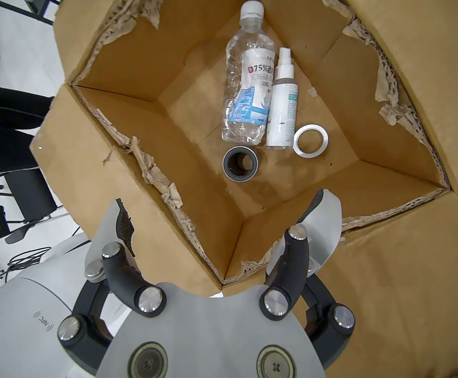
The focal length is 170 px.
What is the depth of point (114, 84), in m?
0.223
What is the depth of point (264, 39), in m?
0.208
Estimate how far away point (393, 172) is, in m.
0.171
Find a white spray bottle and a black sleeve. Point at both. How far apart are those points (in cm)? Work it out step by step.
White spray bottle: pixel (282, 107), depth: about 23.3 cm
Black sleeve: pixel (227, 165), depth: about 24.8 cm
Difference in the image plane: about 11.1 cm
Depth difference = 24.8 - 23.3 = 1.5 cm
Distance = sqrt(difference in the image plane^2 + depth difference^2) = sqrt(11.1^2 + 1.5^2) = 11.2 cm
